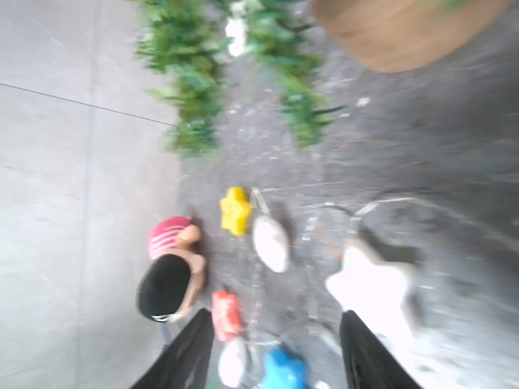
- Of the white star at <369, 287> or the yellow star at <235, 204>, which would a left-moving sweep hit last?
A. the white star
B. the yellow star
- B
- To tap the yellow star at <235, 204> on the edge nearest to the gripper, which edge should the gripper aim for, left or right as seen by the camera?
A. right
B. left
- A
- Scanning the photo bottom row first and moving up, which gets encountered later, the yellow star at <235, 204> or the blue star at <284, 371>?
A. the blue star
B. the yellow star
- B
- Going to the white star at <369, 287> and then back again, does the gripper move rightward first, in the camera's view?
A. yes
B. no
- A
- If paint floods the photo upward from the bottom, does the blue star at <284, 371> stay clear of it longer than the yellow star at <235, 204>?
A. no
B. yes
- A
